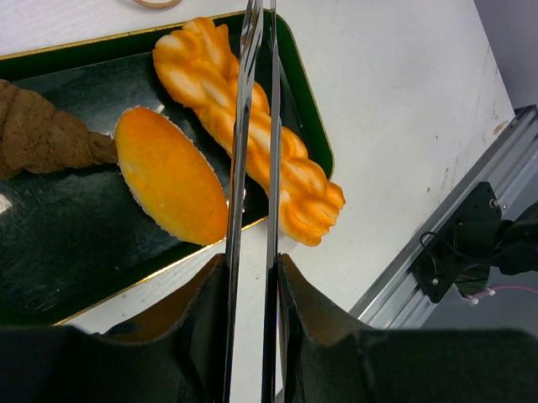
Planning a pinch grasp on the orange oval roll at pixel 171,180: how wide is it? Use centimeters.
5.9 cm
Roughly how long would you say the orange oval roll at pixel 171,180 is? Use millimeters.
113 mm
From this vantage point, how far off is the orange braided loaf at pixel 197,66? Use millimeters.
267 mm
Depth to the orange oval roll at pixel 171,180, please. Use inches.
9.2 in
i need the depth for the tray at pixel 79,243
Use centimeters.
25.5 cm
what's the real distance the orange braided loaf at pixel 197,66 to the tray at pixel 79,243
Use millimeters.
169 mm
